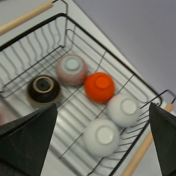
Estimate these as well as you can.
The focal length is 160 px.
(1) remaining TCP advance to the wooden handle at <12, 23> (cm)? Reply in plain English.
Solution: Along the gripper's pointing direction, the wooden handle at <12, 23> lies ahead of the fingertips by 29.9 cm.
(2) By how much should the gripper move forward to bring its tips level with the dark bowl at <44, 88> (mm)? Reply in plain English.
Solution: The forward offset of the dark bowl at <44, 88> from the gripper's fingertips along the approach axis is 216 mm.
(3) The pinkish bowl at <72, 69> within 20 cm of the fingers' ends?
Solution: No.
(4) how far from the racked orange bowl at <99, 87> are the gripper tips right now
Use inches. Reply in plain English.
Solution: Distance from the claw tips to the racked orange bowl at <99, 87> is estimated at 14.7 in.
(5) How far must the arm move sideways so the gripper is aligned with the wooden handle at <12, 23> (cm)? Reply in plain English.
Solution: The TCP must translate sideways to align with the wooden handle at <12, 23>, by 23.8 cm to the left.
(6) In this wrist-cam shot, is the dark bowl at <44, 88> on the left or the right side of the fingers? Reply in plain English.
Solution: To bring the tool in line with the dark bowl at <44, 88>, nudge it left.
